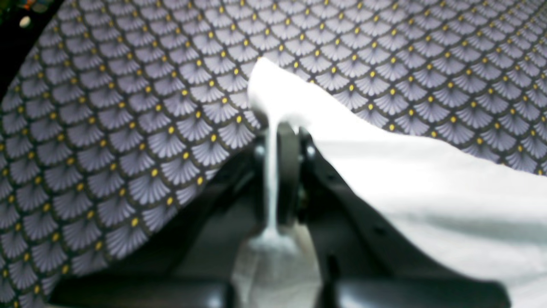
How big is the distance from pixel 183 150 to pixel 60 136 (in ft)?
0.403

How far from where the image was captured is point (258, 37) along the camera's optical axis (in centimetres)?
26.3

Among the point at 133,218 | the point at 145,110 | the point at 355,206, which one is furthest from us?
the point at 145,110

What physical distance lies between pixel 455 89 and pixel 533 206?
0.400ft

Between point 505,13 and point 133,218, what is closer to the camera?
point 133,218

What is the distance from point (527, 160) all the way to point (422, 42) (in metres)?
0.152

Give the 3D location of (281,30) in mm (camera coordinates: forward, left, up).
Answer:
(266, -4, 145)

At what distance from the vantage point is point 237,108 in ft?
0.739

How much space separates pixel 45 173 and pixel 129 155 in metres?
0.075

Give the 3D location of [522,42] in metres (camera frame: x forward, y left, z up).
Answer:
(0.253, -0.272, 0.127)

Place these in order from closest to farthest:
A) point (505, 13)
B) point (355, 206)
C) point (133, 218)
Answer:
point (355, 206)
point (133, 218)
point (505, 13)

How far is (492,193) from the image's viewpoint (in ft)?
0.567

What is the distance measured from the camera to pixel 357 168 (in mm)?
187

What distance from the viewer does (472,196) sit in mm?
172

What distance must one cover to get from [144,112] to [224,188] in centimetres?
19.1

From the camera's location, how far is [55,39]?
26.8cm

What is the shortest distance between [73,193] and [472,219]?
31.5cm

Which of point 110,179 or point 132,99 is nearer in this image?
point 110,179

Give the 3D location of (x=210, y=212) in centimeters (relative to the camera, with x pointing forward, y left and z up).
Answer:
(6.7, 1.9, -1.6)

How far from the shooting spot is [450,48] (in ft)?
0.823

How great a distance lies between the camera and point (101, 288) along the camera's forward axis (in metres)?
0.039

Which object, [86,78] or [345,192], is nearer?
[345,192]

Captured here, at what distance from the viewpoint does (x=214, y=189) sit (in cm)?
7.8
